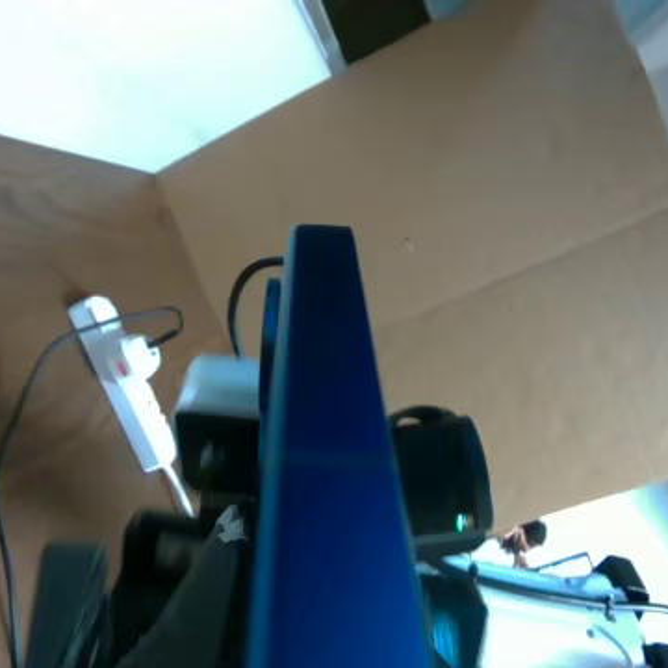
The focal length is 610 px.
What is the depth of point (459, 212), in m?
0.961
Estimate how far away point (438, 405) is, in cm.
101.7
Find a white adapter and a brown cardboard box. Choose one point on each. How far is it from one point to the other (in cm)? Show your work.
White adapter: at (123, 359), depth ≈ 63.9 cm
Brown cardboard box: at (477, 147), depth ≈ 93.8 cm
Offset in the image plane ≈ 56.5 cm
Depth offset = 93.8 − 63.9 = 29.9 cm
Total distance = √(offset in the image plane² + depth offset²) = √(56.5² + 29.9²) = 63.9 cm
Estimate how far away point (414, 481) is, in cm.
26.1
